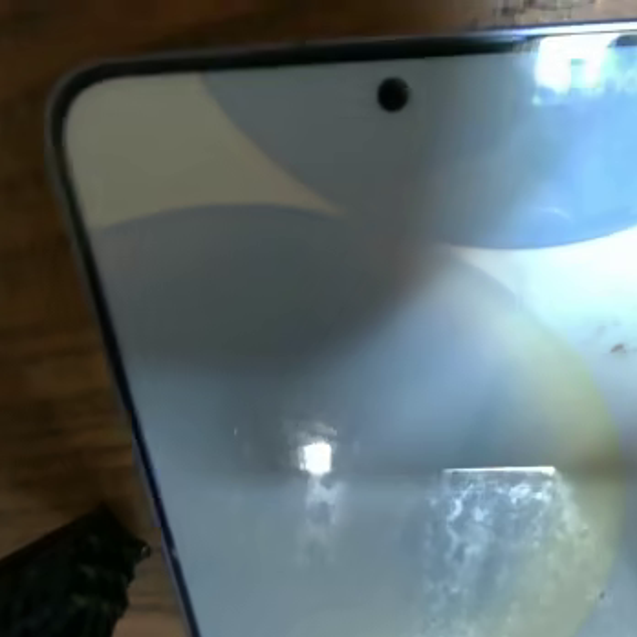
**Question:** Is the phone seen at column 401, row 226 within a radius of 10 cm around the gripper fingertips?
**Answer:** Yes.

